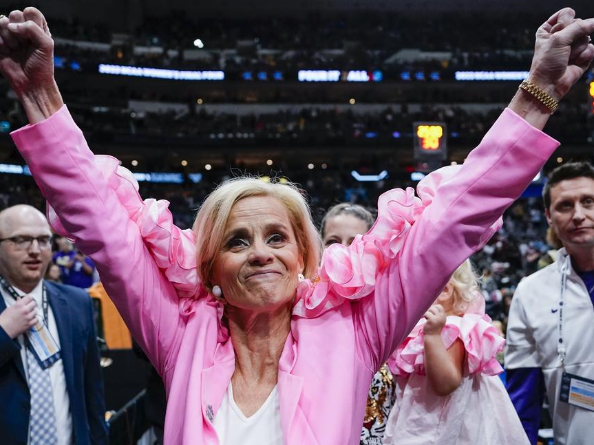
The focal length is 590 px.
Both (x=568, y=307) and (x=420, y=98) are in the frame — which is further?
(x=420, y=98)

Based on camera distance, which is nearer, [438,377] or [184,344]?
[184,344]

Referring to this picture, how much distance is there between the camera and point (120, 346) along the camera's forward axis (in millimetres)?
6682

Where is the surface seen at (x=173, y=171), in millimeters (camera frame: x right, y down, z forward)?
(-5780, -2374, 27480)

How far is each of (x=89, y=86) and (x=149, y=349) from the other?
91.7 ft

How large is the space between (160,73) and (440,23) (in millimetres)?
14294

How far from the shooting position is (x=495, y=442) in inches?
73.9

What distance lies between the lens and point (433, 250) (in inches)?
49.8

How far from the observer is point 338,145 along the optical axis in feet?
88.2

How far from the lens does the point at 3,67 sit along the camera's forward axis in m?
1.23

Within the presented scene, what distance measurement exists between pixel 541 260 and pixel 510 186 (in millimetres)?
5858

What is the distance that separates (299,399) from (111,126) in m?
26.0

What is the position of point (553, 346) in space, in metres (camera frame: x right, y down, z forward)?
(1.00, 0.49, 2.33)

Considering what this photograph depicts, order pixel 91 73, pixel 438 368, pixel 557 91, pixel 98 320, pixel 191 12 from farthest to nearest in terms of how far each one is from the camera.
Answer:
pixel 191 12 > pixel 91 73 > pixel 98 320 > pixel 438 368 > pixel 557 91

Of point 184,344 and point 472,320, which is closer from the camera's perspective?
point 184,344

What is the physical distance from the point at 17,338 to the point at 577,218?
2353 mm

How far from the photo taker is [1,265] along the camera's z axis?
2.66 metres

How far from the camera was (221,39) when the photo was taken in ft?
93.3

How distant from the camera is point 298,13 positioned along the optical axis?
1205 inches

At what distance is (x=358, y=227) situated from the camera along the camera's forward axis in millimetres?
2655

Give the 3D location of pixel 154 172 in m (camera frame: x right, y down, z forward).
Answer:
(-6.41, -2.23, 26.46)

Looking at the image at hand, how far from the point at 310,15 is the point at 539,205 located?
48.6 feet

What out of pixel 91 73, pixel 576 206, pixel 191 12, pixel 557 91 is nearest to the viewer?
pixel 557 91
